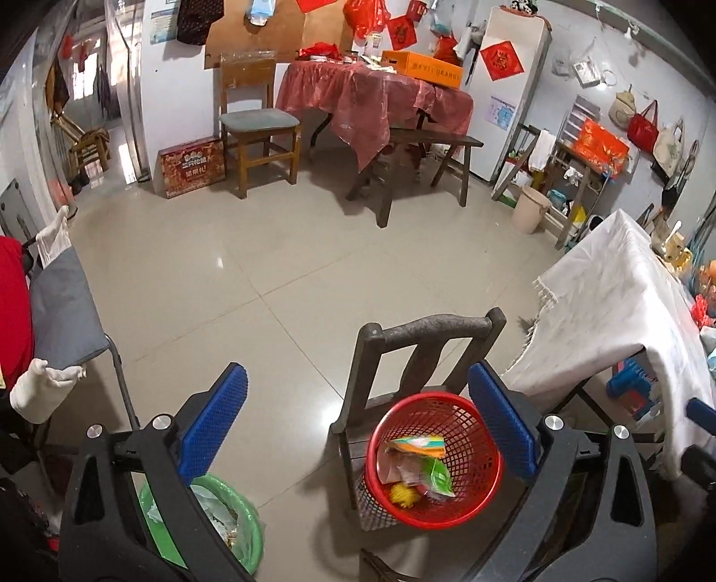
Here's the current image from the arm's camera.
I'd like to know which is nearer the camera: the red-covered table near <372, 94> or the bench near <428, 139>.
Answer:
The red-covered table.
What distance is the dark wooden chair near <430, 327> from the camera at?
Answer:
38.2 centimetres.
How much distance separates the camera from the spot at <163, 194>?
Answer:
134.0 centimetres.
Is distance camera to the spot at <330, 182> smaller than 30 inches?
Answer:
No.
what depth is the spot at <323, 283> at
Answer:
108.4 centimetres.
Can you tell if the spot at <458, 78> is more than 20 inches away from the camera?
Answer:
Yes.
